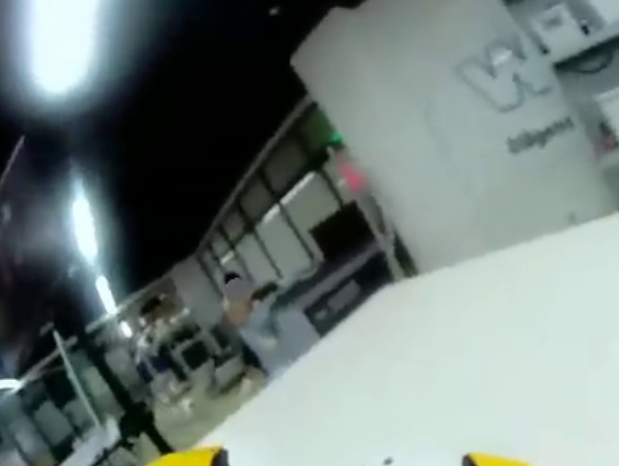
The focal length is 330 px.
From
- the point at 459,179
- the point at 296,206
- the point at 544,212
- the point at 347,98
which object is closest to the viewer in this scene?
the point at 544,212

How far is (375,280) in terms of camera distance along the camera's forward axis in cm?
256.5

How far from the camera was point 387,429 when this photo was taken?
0.323 metres

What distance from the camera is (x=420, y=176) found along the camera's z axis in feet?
8.218

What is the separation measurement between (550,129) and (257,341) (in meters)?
2.722

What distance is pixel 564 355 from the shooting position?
250mm

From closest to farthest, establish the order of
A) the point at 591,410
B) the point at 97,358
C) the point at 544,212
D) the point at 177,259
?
the point at 591,410 → the point at 97,358 → the point at 544,212 → the point at 177,259

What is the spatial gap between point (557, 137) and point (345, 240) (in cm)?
240.3

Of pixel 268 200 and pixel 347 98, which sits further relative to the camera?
pixel 268 200

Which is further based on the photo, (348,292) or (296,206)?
(296,206)

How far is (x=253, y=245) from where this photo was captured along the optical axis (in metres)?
5.413

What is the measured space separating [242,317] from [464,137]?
8.090 ft

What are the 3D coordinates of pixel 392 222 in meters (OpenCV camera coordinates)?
(0.703, -0.105, 2.784)

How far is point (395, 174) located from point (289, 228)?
7.646 ft

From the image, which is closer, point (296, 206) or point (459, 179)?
point (459, 179)

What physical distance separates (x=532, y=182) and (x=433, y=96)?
3.132 ft

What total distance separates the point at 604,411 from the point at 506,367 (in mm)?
146

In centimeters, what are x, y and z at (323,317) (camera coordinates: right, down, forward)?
(9.6, 58.0, 222.6)

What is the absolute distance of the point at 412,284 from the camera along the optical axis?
0.860m

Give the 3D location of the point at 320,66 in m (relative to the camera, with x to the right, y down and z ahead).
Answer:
(0.066, -1.508, 2.719)

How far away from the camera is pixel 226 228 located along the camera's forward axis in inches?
226.75

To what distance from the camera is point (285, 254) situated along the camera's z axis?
495.3cm

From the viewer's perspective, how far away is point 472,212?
2.333m
